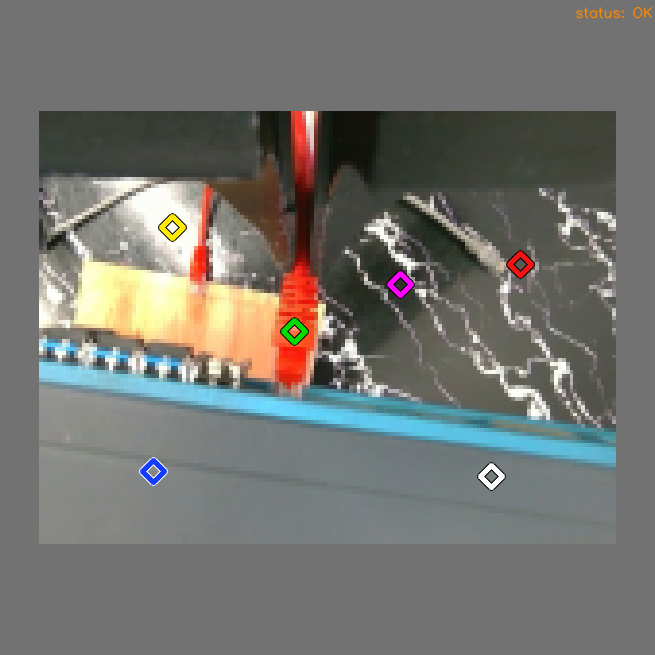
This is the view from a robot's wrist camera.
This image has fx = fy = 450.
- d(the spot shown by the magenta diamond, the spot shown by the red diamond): 11.8cm
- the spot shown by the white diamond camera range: 11.8cm
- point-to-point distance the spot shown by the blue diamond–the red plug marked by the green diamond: 5.4cm
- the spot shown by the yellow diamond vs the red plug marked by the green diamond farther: the spot shown by the yellow diamond
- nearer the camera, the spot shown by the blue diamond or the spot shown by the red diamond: the spot shown by the blue diamond
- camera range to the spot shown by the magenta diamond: 42.5cm
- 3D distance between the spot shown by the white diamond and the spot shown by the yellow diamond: 36.0cm
